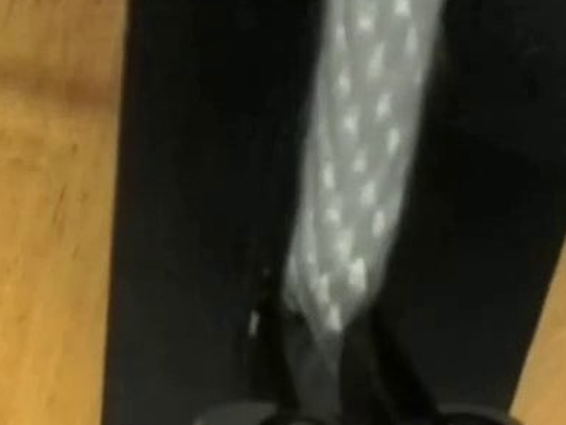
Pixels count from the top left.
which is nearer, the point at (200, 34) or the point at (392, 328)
Depth-wise, of the point at (200, 34) and the point at (392, 328), the nearer is the point at (200, 34).

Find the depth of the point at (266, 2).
The depth of the point at (266, 2) is 146 millimeters.

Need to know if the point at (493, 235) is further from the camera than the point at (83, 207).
no

